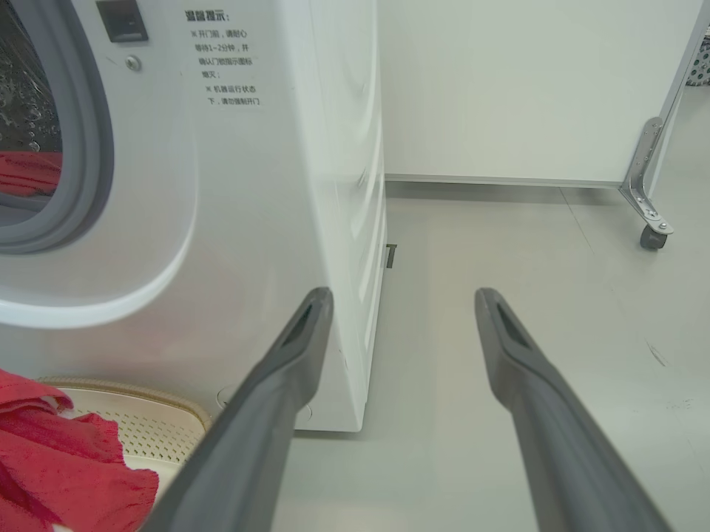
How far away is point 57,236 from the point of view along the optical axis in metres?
0.297

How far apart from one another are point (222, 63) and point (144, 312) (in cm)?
22.5

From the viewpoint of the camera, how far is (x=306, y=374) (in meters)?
0.083

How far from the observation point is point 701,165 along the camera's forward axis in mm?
955

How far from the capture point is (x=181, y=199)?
0.258 m

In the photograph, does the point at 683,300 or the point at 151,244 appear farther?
the point at 683,300

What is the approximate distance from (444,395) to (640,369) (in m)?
0.292

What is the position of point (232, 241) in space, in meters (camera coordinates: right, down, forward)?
(-0.083, -0.017, 0.258)

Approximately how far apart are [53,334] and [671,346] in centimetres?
78.7

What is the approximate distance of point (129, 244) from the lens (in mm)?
296

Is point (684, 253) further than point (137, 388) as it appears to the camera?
Yes

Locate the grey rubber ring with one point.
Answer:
[93,148]

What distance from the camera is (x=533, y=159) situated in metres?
0.774

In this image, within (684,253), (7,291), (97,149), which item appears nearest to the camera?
(97,149)

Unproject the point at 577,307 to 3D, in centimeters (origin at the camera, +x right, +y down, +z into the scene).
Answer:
(37.7, 7.0, 58.8)

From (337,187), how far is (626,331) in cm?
54.0

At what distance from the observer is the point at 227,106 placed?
0.648 ft

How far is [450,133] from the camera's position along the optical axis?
77.1 centimetres
